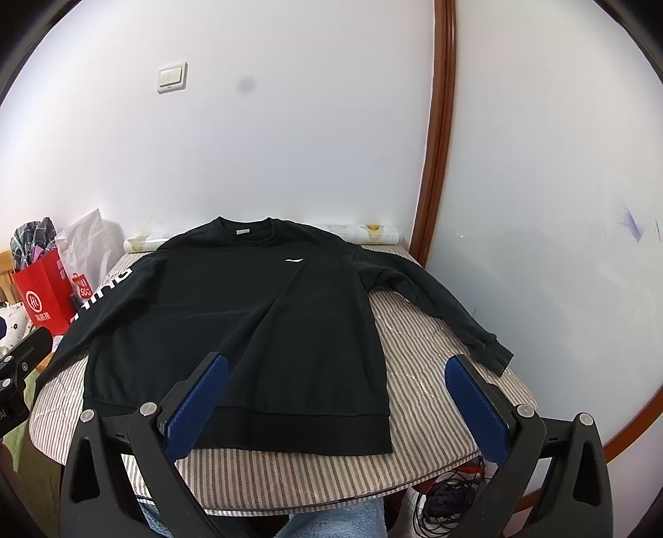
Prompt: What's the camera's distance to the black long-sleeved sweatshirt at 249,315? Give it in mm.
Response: 450 millimeters

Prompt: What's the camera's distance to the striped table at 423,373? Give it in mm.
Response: 401 millimeters

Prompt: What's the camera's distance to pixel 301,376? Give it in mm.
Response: 351 millimeters

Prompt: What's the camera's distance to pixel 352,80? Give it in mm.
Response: 570 millimeters

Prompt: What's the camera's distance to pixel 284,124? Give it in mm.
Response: 614 millimeters

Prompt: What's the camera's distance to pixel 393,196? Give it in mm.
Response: 784 millimeters

